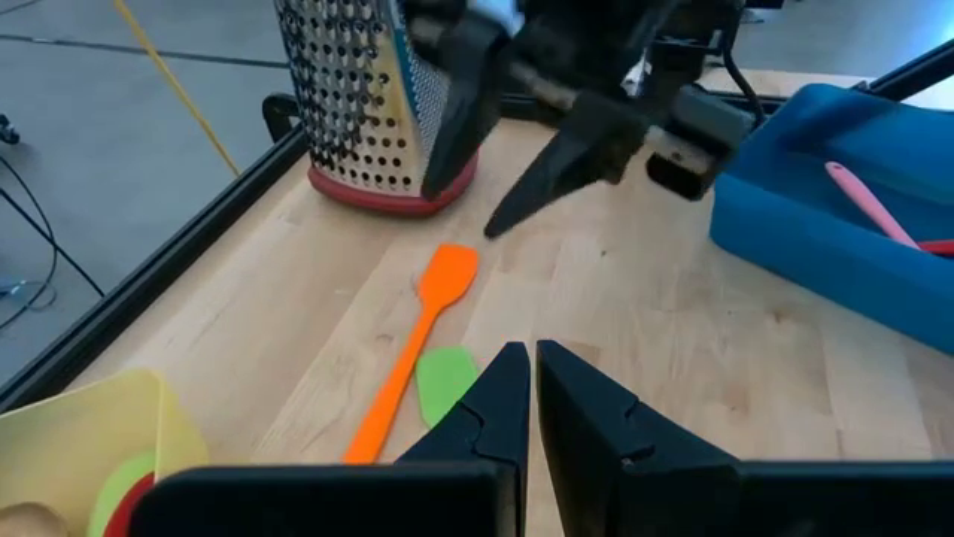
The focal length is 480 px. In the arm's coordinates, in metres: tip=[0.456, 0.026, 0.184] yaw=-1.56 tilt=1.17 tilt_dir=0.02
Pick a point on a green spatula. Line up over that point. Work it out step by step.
Green spatula: pixel (444, 379)
Going straight down, the gripper lands: below the picture
Offset right in the picture ~ -0.041 m
Offset up in the picture ~ 0.119 m
Picture right, in the arm's axes = (cos(yaw), sin(yaw)) = (cos(-1.56), sin(-1.56)) = (0.011, -1.000)
Picture up, in the arm's axes = (-sin(yaw), cos(yaw)) = (1.000, 0.011)
Move = offset right * picture right + offset up * picture up = -0.041 * (0.011, -1.000) + 0.119 * (1.000, 0.011) = (0.119, 0.042) m
New position = tip + move = (0.456, 0.026) + (0.119, 0.042) = (0.575, 0.068) m
Length of the move = sqrt(0.119**2 + 0.042**2) = 0.126 m
Lined up to begin with (within 0.02 m)? 0.126 >= 0.02, so no
